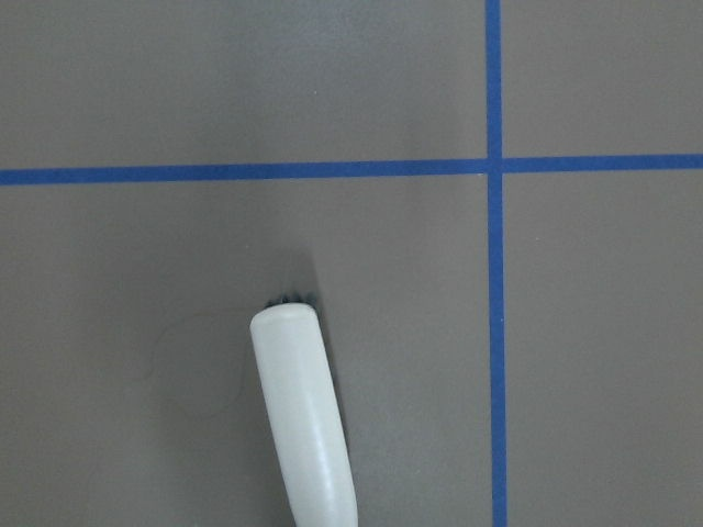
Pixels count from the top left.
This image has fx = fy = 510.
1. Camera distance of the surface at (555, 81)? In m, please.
0.332m.
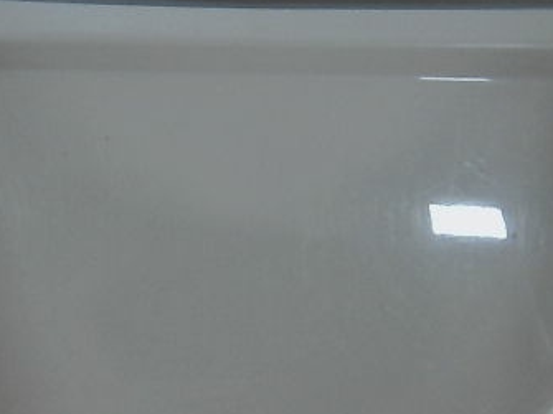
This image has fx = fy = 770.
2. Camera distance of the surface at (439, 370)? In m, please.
0.238m.
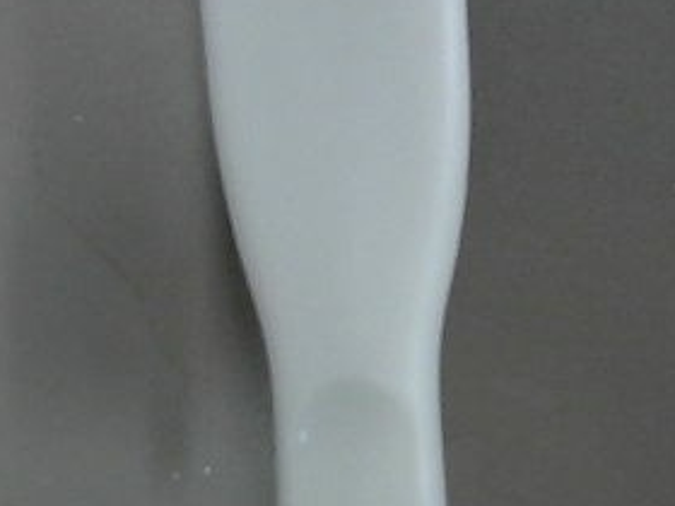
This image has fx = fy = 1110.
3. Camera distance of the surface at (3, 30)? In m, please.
0.211m.
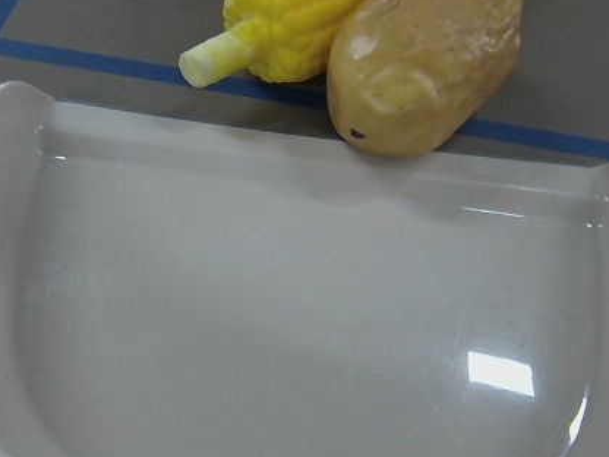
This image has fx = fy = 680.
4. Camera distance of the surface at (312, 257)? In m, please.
0.237m.
